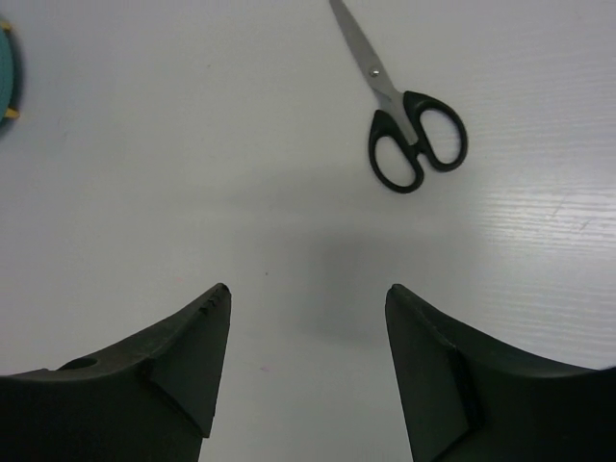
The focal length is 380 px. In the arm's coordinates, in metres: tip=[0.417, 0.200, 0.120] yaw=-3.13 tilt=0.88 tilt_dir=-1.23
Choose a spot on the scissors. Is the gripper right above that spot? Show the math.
Scissors: pixel (397, 120)
Spot straight below the gripper: (376, 261)
Gap right in the picture ≈ 0.016 m
Gap up in the picture ≈ 0.097 m
Picture right, in the arm's axes = (cos(yaw), sin(yaw)) = (cos(-3.13), sin(-3.13)) = (-1.000, -0.012)
Picture up, in the arm's axes = (-sin(yaw), cos(yaw)) = (0.012, -1.000)
Move = gap right * picture right + gap up * picture up = 0.016 * (-1.000, -0.012) + 0.097 * (0.012, -1.000) = (-0.015, -0.097) m
Goal = tip + move = (0.417, 0.200) + (-0.015, -0.097) = (0.402, 0.103) m
Length of the move = sqrt((-0.015)^2 + (-0.097)^2) = 0.098 m
Lined up (within 0.02 m)? 0.098 >= 0.02, so no
